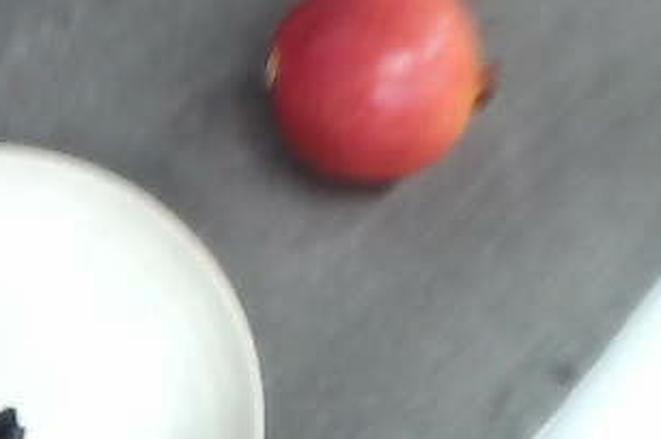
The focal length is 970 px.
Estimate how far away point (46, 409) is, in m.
0.338
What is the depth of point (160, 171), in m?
0.392
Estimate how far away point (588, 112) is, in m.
0.435
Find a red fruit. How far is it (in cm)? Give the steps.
Location: (380, 78)
Endpoints: (274, 106), (476, 39)
Size in pixels = sqrt((476 - 274)^2 + (106 - 39)^2) = 213 px
Actual size ≈ 8.0 cm
Distance = focal length * actual size / size in pixels = 970 * 8.0 / 213 = 36.4 cm
